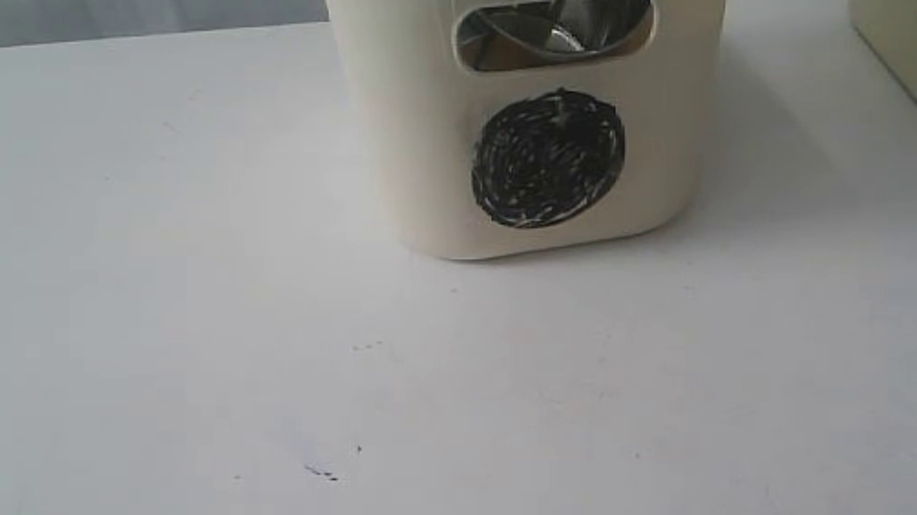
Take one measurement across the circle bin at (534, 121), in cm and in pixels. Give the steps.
True size ≈ 14.7 cm
Edges: (366, 126), (704, 126)
Size in pixels = 704 - 366 = 338 px
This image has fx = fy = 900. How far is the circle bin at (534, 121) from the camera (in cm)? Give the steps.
Distance = focal length * true size / size in pixels = 900 * 14.7 / 338 = 39.1 cm
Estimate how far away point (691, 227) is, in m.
0.434
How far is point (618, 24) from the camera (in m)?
0.355
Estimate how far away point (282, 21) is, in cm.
70.0
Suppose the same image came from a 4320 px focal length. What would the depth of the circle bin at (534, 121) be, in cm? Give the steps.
Distance = focal length * true size / size in pixels = 4320 * 14.7 / 338 = 187.9 cm
